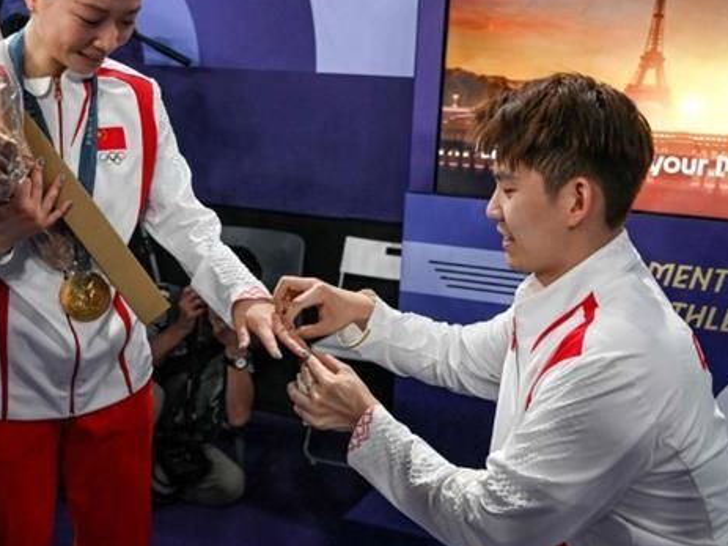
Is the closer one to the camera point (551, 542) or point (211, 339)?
point (551, 542)

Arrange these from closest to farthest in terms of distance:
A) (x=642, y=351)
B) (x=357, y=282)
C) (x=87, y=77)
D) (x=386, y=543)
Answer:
1. (x=642, y=351)
2. (x=87, y=77)
3. (x=386, y=543)
4. (x=357, y=282)

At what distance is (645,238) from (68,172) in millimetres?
2047

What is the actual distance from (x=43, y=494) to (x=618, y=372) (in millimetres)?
1239

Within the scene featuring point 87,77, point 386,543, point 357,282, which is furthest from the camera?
point 357,282

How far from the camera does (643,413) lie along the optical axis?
1.53 metres

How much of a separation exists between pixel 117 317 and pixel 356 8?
2.65 meters

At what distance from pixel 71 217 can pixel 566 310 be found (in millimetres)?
935

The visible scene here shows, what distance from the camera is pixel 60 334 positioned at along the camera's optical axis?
1.95 m

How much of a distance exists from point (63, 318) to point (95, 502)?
423mm

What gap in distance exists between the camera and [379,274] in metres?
4.29

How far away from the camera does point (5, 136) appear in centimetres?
169

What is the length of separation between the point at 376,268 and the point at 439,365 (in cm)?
214

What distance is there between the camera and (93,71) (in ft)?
6.39

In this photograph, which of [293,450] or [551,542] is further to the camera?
[293,450]

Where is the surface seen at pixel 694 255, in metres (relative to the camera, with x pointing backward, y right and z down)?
(-3.22, 1.06, -0.05)

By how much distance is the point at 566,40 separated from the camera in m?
3.42

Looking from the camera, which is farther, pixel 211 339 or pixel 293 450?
pixel 293 450

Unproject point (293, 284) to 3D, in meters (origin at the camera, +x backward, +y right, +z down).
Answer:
(-2.14, -0.15, 0.03)

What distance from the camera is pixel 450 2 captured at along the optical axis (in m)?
3.49

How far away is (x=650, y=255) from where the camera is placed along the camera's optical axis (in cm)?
329

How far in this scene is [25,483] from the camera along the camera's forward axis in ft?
6.62

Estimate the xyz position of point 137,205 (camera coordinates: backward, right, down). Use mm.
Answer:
(-2083, -476, -141)
